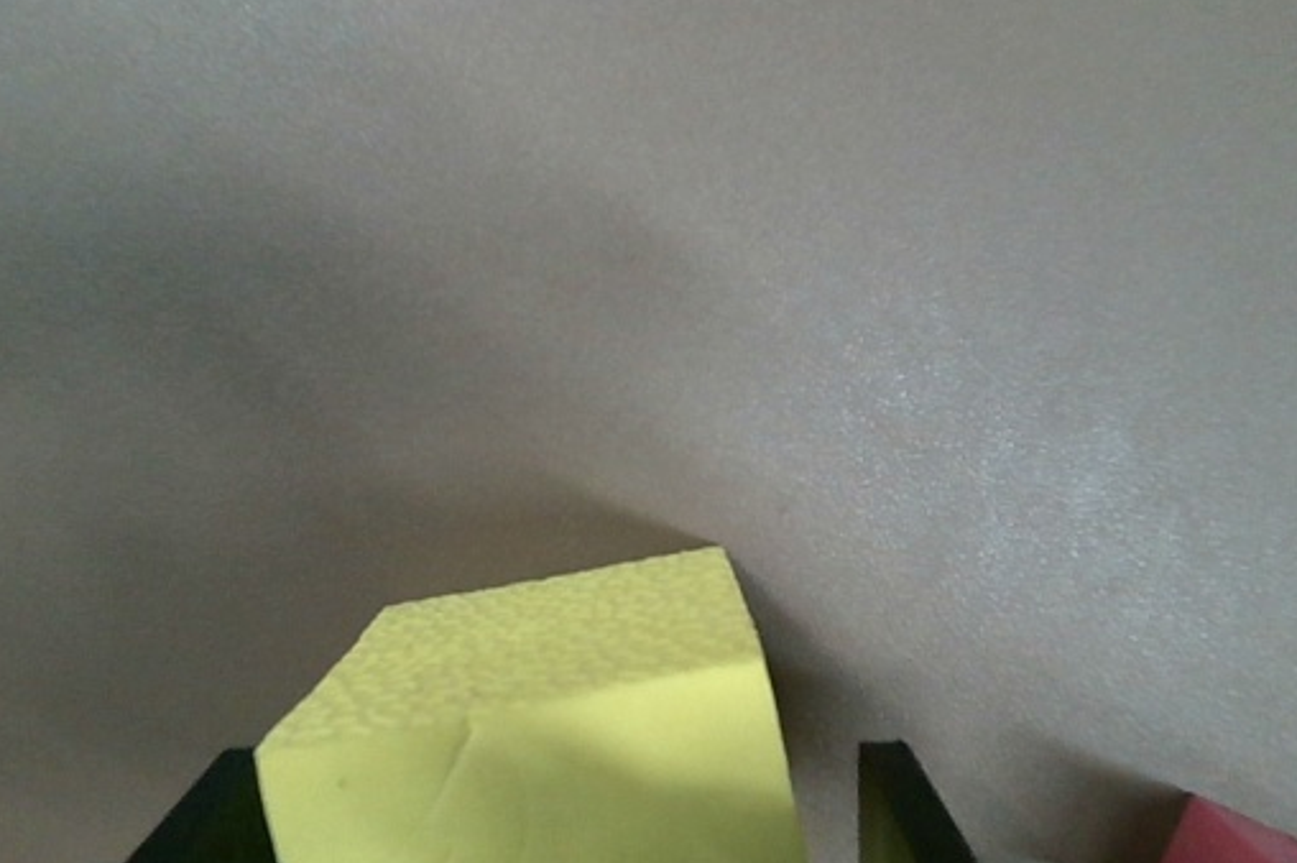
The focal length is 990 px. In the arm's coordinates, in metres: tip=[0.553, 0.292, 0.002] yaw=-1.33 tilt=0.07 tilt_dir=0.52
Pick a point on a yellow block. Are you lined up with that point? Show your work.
Yellow block: at (529, 800)
Spot straight below the gripper: (568, 756)
Offset right in the picture ≈ 0.000 m
Offset up in the picture ≈ 0.016 m (measured in the arm's xy plane; from this camera angle, the point appears below the landing spot)
Picture right, in the arm's axes = (cos(yaw), sin(yaw)) = (cos(-1.33), sin(-1.33)) = (0.238, -0.971)
Picture up, in the arm's axes = (-sin(yaw), cos(yaw)) = (0.971, 0.238)
Move = offset right × picture right + offset up × picture up = 0.000 × (0.238, -0.971) + 0.016 × (0.971, 0.238) = (0.016, 0.004) m
New position = tip + move = (0.553, 0.292) + (0.016, 0.004) = (0.569, 0.296) m
Distance to move = √(0.016² + 0.004²) = 0.016 m
Lined up (within 0.02 m)? 0.016 < 0.02, so yes
